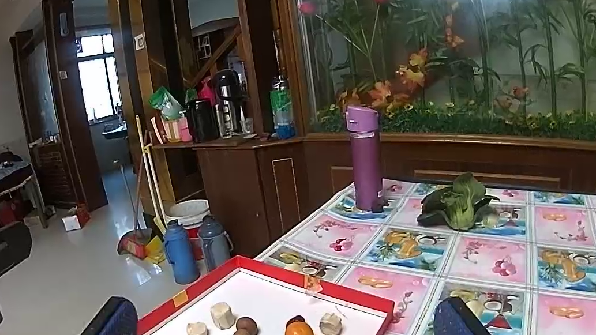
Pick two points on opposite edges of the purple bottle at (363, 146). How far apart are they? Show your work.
Physical size: about 21.8 cm
Edges: (361, 106), (367, 210)
Size in pixels = sqrt((367 - 361)^2 + (210 - 106)^2) = 104 px
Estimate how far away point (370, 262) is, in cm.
55.0
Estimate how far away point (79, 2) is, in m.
3.888
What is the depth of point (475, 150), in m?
1.286
